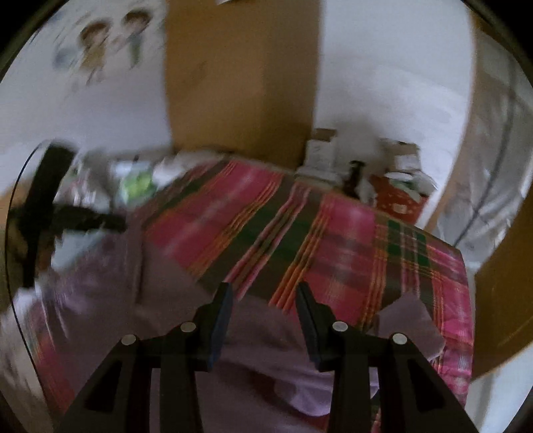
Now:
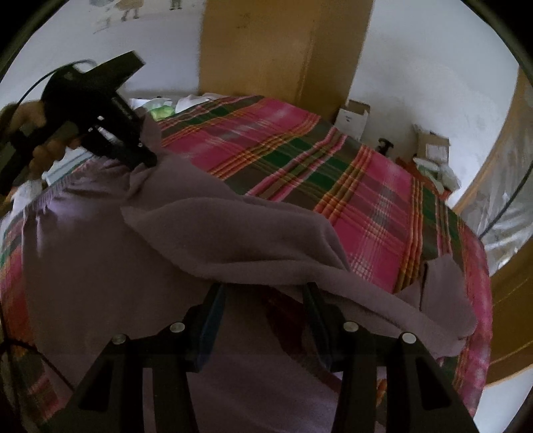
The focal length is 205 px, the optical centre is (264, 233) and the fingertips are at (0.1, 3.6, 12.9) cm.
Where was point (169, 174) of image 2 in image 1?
[158, 280]
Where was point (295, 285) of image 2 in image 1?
[266, 366]
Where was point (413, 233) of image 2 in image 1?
[374, 279]
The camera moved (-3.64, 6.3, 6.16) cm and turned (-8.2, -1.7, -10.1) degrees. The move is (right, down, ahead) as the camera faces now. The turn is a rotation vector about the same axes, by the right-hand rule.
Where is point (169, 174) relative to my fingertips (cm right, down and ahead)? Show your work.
Match in image 1: (158, 280)
Lens distortion: too large to triangulate
Depth by eye ≈ 19.9 cm
Right of the camera ≈ -10.4 cm
Down from the camera ≈ -6.5 cm
From the fingertips = (right, down, depth) - fingertips = (-10.4, -6.5, 19.9) - (0.1, 3.6, 12.9) = (-10.5, -10.1, 7.0) cm
Between the fingers? no
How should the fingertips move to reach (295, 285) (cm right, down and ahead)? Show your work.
Match in image 1: (266, 366)
Lens distortion: too large to triangulate
Depth by eye ≈ 12.8 cm
Right of the camera = (x - centre x) × depth / focal length = (295 - 264) × 12.8 / 205 = 1.9 cm
Down from the camera = (y - centre y) × depth / focal length = (285 - 233) × 12.8 / 205 = 3.2 cm
From the fingertips = (right, down, depth) - fingertips = (1.9, 3.2, 12.8) - (0.1, 3.6, 12.9) = (1.8, -0.4, -0.1) cm
Between the fingers? yes
